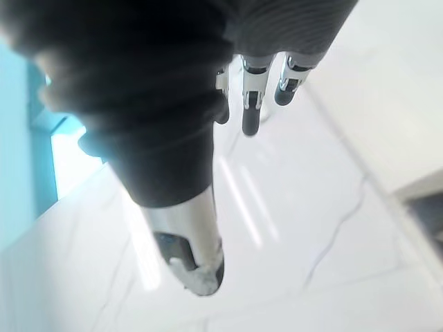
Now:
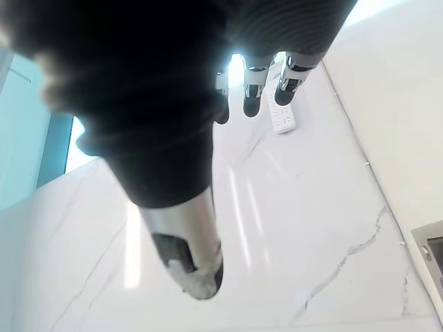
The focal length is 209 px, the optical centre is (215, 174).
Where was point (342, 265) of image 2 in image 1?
[336, 233]
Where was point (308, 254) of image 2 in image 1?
[305, 228]
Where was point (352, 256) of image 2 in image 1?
[344, 223]
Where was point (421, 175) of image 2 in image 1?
[396, 138]
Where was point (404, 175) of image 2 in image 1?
[380, 140]
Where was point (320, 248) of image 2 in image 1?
[315, 221]
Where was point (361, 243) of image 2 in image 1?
[350, 210]
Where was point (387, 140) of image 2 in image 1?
[361, 110]
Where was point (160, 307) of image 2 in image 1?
[182, 300]
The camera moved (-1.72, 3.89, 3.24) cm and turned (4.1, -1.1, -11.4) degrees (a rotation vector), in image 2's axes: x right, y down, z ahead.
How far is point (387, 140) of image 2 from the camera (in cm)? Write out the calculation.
Match in image 1: (361, 110)
Lens distortion: small
Corrected for the turn = (361, 110) rotated by (-4.1, 1.1, 11.4) degrees = (373, 155)
Shift in y = 155 - 140 = 15 px
Pixels from centre = 155 - 174 = -19 px
Depth = (focal length * move down - pixels from centre * move ahead) / shift = (209 * 3.89 - (-19) * 3.24) / 15 = (813.01 - (-61.56)) / 15 = 874.57 / 15 = 58.3 cm
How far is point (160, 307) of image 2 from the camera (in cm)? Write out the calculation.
Match in image 1: (182, 300)
Lens distortion: small
Corrected for the turn = (182, 300) rotated by (-4.1, 1.1, 11.4) degrees = (158, 311)
Shift in y = 311 - 307 = 4 px, too small to triangulate
Depth ~ 72.3 cm
